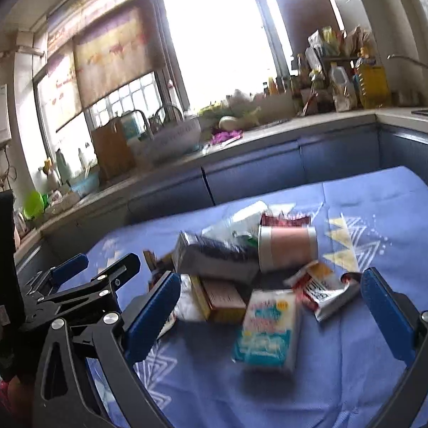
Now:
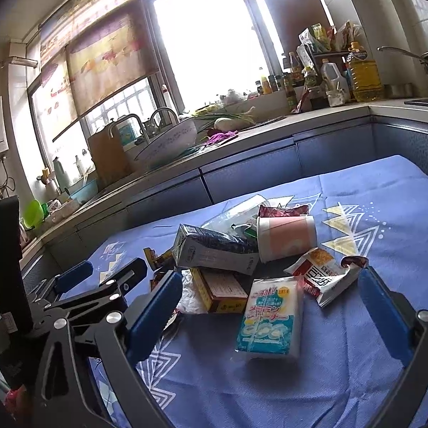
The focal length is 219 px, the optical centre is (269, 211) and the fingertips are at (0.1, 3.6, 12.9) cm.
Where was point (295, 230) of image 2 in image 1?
[297, 242]
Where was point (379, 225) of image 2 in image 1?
[381, 240]
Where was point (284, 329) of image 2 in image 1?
[282, 342]
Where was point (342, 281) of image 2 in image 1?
[340, 297]
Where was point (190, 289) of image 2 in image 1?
[188, 295]
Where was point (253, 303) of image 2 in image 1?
[252, 315]
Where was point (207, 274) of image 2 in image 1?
[206, 282]
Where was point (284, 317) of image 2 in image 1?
[281, 331]
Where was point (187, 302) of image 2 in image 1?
[185, 309]
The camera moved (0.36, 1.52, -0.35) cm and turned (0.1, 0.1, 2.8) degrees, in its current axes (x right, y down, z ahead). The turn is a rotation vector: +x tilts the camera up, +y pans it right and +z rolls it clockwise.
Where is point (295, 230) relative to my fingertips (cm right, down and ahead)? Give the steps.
Match in image 1: (297, 242)
Lens distortion: small
Without the rotation = (297, 242) rotated by (-0.1, -0.1, -2.8) degrees = (298, 241)
Shift in y = 241 − 230 = 11 px
Pixels from centre = 241 − 211 = 30 px
Depth = (focal length × move down − pixels from centre × move ahead) / shift = (219 × 1.52 − 30 × (-0.35)) / 11 = (332.88 − (-10.5)) / 11 = 343.38 / 11 = 31.2 cm
Right of the camera = (x − centre x) × depth / focal length = (295 − 269) × 31.2 / 219 = 3.7 cm
Down from the camera = (y − centre y) × depth / focal length = (230 − 211) × 31.2 / 219 = 2.7 cm
From the fingertips = (right, down, depth) − fingertips = (3.7, 2.7, 31.2) − (0.1, 3.6, 12.9) = (3.6, -0.9, 18.3) cm
Would the fingertips close on that exact spot? no
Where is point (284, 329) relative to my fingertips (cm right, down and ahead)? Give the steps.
Match in image 1: (282, 342)
Lens distortion: too large to triangulate
Depth ≈ 20.0 cm
Right of the camera ≈ 1.6 cm
Down from the camera ≈ 12.0 cm
From the fingertips = (right, down, depth) − fingertips = (1.6, 12.0, 20.0) − (0.1, 3.6, 12.9) = (1.5, 8.4, 7.1) cm
Would the fingertips close on that exact spot? no
